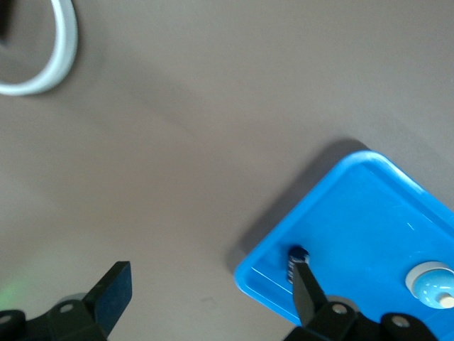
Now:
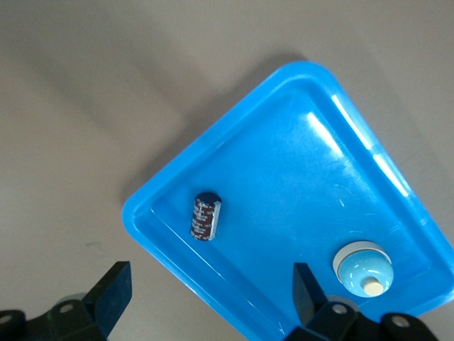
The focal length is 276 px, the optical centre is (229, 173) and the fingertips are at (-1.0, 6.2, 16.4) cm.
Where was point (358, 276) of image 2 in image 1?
[432, 293]
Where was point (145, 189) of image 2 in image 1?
[249, 257]
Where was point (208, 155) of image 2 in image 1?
[296, 224]
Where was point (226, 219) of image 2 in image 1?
[312, 264]
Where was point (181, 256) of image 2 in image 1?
[283, 299]
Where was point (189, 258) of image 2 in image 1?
[288, 299]
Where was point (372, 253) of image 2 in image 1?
[442, 272]
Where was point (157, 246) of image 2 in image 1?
[264, 296]
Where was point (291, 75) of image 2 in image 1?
[351, 162]
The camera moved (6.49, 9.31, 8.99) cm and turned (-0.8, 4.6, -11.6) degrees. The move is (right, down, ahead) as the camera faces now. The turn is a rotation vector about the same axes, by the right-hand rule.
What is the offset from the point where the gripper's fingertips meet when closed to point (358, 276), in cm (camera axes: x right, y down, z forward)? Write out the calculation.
In image 1: (432, 293)
Lens distortion: small
With the camera's turn undone = (432, 293) rotated by (0.8, -4.6, 11.6) degrees = (373, 317)
Parallax in y = 317 - 276 = 41 px
Pixels from centre = 317 - 173 = 144 px
Depth = (focal length * move down - pixels from centre * move ahead) / parallax = (276 * 9.31 - 144 * 8.99) / 41 = (2569.56 - 1294.56) / 41 = 1275 / 41 = 31.1 cm
Right of the camera ~ 14.8 cm
Down from the camera ~ 11.8 cm
Offset = (right, down, depth) - fingertips = (14.8, 11.8, 31.1) - (-1.0, 6.2, 16.4) = (15.8, 5.6, 14.7) cm
Between the fingers? no
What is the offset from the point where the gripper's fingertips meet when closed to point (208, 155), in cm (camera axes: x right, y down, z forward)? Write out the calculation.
In image 1: (296, 224)
Lens distortion: small
With the camera's turn undone = (296, 224) rotated by (0.8, -4.6, 11.6) degrees = (262, 229)
Parallax in y = 229 - 155 = 74 px
Pixels from centre = 229 - 173 = 56 px
Depth = (focal length * move down - pixels from centre * move ahead) / parallax = (276 * 9.31 - 56 * 8.99) / 74 = (2569.56 - 503.44) / 74 = 2066.12 / 74 = 27.9 cm
Right of the camera = (x - centre x) * depth / focal length = (208 - 229) * 27.9 / 276 = -2.1 cm
Down from the camera = (y - centre y) * depth / focal length = (155 - 173) * 27.9 / 276 = -1.8 cm
Offset = (right, down, depth) - fingertips = (-2.1, -1.8, 27.9) - (-1.0, 6.2, 16.4) = (-1.1, -8.0, 11.5) cm
Between the fingers? no
